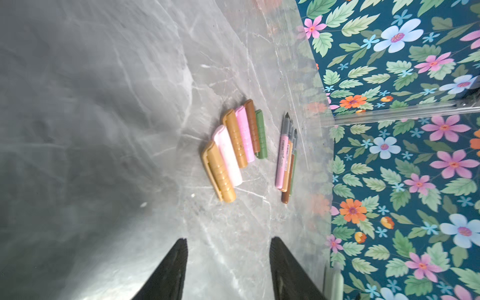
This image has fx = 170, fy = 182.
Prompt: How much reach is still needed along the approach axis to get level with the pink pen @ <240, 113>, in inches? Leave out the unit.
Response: 4.5

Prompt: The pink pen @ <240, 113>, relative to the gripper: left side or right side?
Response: right

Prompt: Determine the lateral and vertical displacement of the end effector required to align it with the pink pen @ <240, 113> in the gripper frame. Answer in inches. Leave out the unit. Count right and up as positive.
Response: 0.5, 1.7

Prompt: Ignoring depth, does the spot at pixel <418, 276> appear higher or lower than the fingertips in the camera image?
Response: lower

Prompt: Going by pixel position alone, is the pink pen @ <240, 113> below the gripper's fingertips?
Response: no

